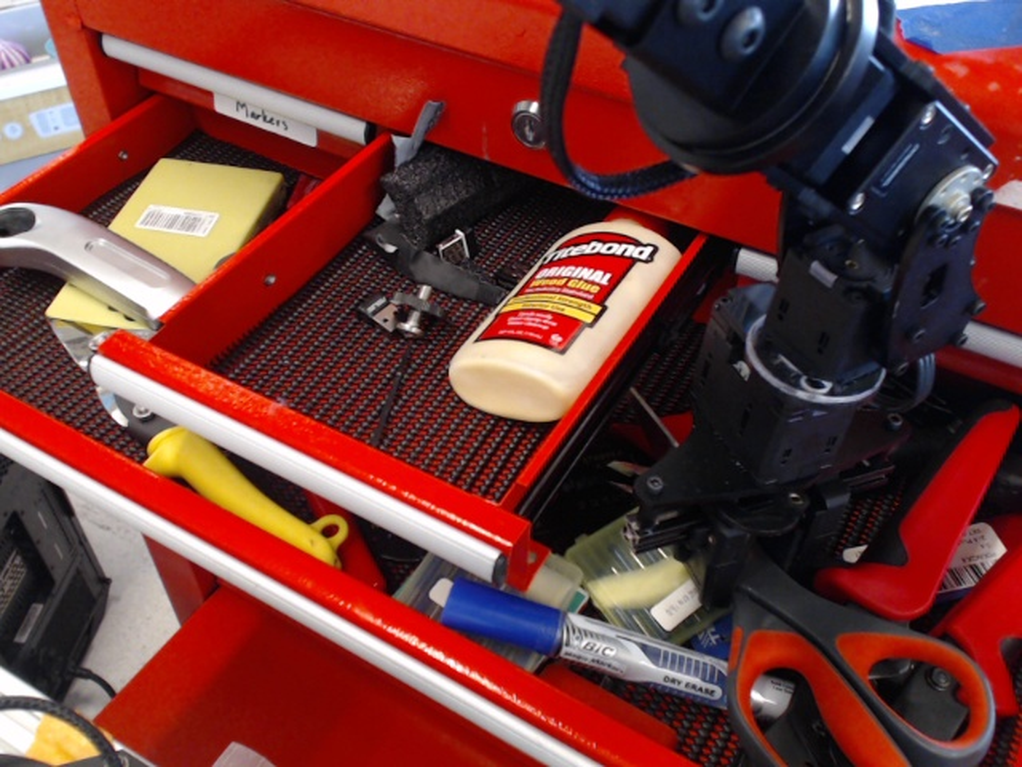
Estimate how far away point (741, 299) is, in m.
0.300
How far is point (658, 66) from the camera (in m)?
0.150
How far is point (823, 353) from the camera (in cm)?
26.4
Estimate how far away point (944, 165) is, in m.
0.213
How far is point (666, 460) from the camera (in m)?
0.309
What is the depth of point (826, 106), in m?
0.166
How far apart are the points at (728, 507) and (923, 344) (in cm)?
8.3
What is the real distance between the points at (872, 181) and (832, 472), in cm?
13.3
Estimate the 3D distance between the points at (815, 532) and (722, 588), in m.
0.037
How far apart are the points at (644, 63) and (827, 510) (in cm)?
21.4
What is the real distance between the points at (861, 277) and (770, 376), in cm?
3.8
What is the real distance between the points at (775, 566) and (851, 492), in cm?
4.9
